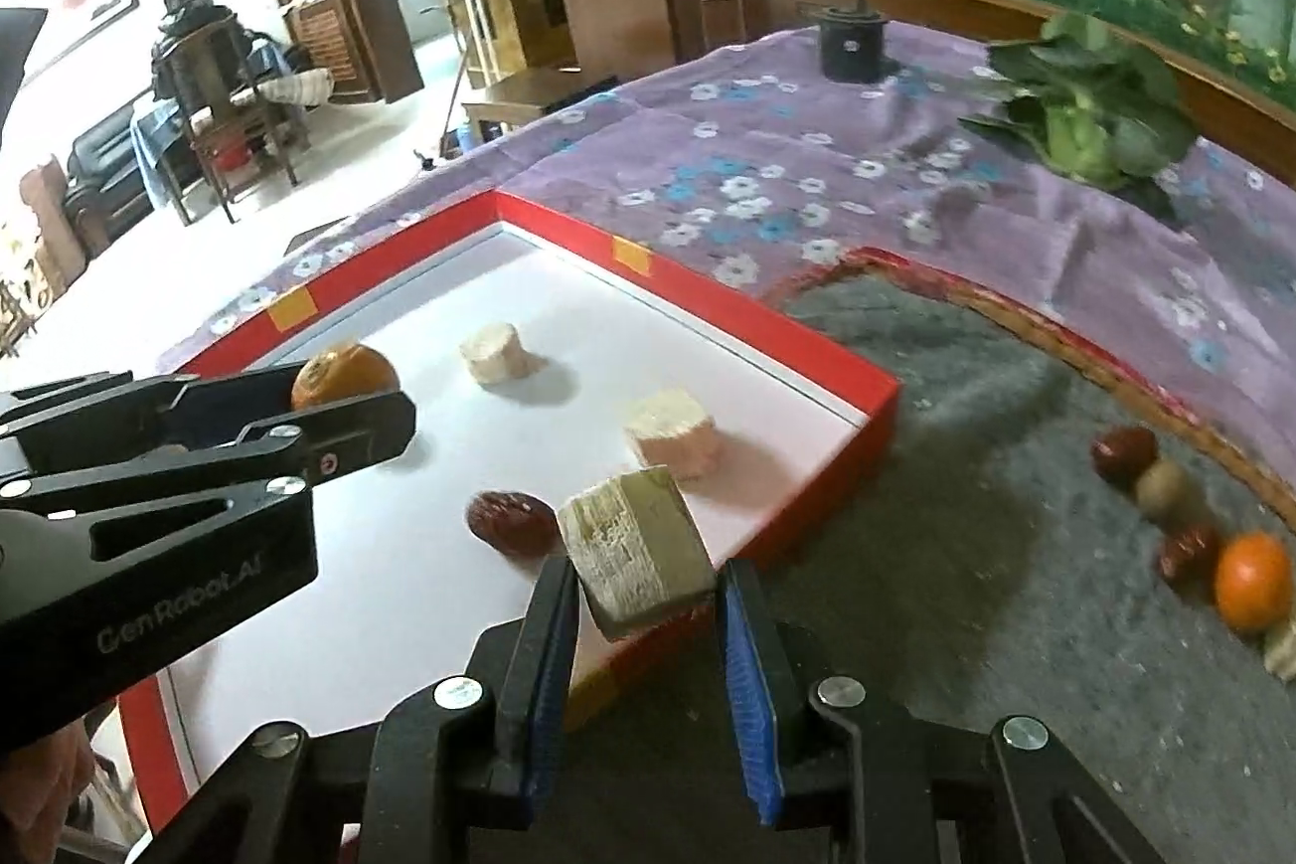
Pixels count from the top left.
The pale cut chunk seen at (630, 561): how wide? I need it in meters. approximately 0.024m
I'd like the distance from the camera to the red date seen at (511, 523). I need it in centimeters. approximately 17.6cm
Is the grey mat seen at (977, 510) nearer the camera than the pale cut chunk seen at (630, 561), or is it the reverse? the pale cut chunk
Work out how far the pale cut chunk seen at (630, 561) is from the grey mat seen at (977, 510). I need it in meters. approximately 0.134m
